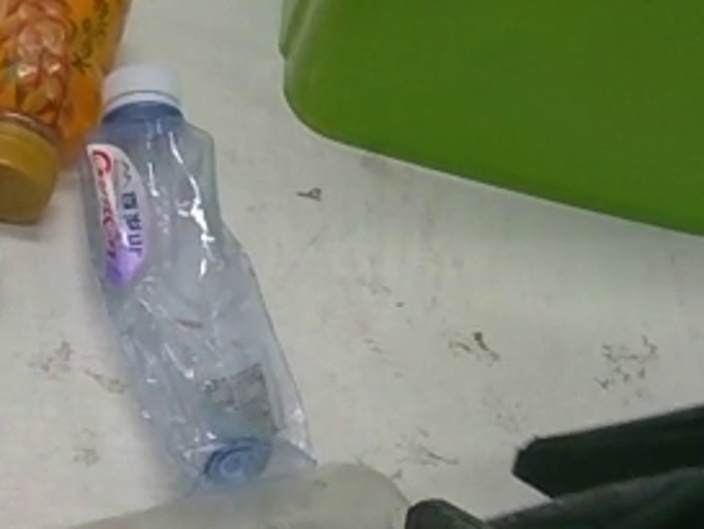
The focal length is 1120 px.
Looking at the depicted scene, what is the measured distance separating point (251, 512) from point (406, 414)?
0.126 meters

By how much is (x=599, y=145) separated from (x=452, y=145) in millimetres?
60

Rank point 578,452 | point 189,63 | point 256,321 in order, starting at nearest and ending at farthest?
point 578,452, point 256,321, point 189,63

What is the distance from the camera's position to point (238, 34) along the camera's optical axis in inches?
21.09

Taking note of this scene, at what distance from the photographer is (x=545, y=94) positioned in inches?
19.30

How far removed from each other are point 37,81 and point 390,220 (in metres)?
0.169

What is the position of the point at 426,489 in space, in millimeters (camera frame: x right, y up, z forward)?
(27, -86, 435)

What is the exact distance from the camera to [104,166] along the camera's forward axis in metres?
0.422

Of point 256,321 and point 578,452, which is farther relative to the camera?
point 256,321

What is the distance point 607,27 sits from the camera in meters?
0.461

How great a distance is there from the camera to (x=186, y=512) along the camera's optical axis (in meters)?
0.334

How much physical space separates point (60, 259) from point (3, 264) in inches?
0.91

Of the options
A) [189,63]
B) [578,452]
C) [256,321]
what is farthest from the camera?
[189,63]

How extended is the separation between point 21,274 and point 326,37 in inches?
6.33

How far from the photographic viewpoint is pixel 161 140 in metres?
0.429

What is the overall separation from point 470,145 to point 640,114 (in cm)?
6.8

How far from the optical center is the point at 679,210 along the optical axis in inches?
21.65

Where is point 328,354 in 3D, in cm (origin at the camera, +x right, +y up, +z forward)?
(-1.0, -3.6, 45.5)

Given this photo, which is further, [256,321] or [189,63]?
[189,63]

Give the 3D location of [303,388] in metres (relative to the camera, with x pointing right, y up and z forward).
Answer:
(-0.020, -0.048, 0.441)

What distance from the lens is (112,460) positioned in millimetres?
394

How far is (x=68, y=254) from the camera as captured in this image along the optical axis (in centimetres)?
43.6
